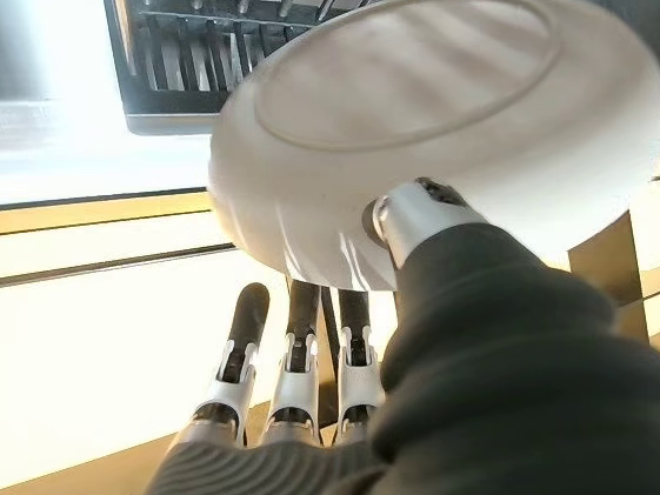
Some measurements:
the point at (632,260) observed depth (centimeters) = 62
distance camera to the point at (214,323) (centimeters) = 38
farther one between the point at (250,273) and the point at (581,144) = point at (250,273)
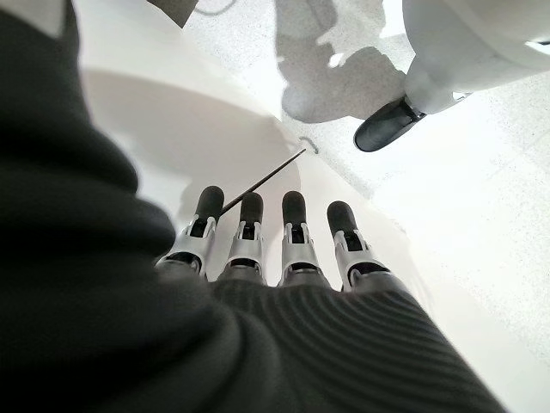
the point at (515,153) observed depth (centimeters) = 45
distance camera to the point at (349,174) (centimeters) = 53
